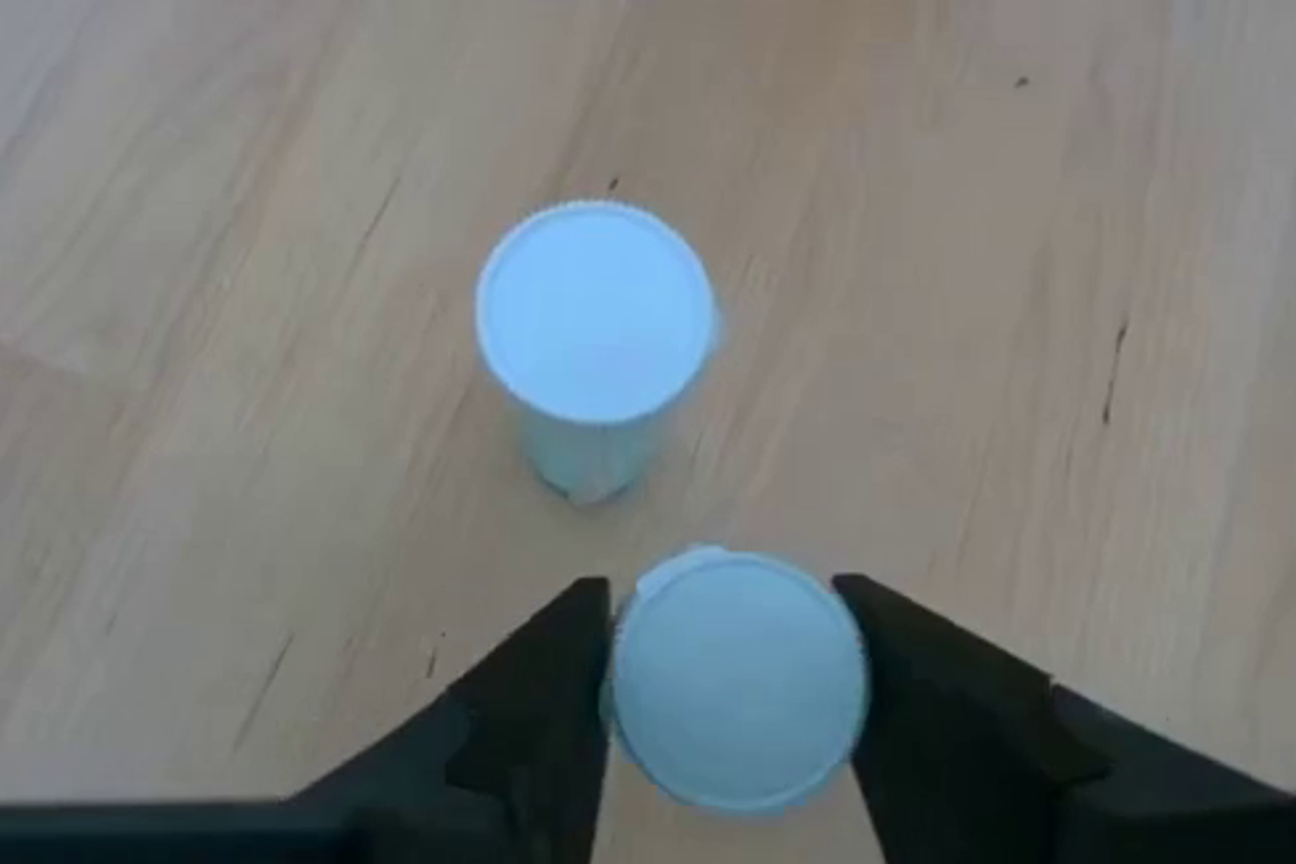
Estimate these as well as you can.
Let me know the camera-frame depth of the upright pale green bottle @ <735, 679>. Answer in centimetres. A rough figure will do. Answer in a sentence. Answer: Along the camera's viewing axis, the upright pale green bottle @ <735, 679> is 9 cm out.
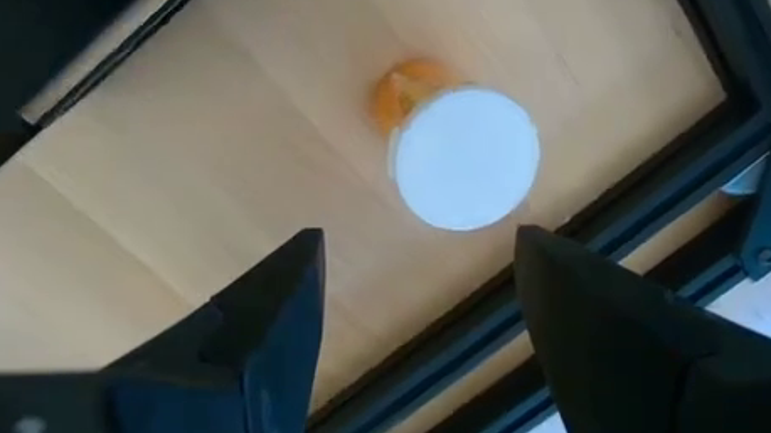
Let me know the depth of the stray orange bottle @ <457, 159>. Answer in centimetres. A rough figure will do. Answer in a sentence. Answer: Along the camera's viewing axis, the stray orange bottle @ <457, 159> is 16 cm out.
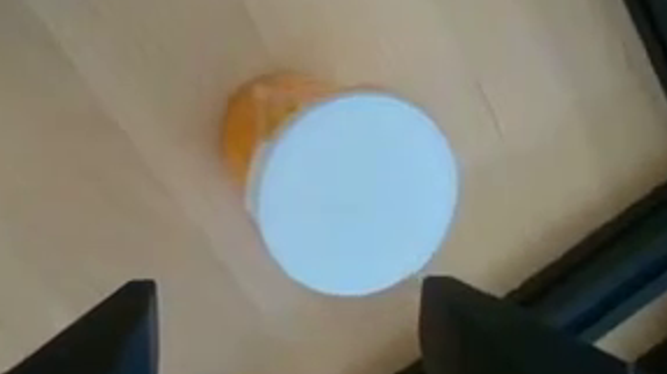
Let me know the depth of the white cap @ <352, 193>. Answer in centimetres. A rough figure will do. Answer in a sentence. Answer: Along the camera's viewing axis, the white cap @ <352, 193> is 16 cm out.
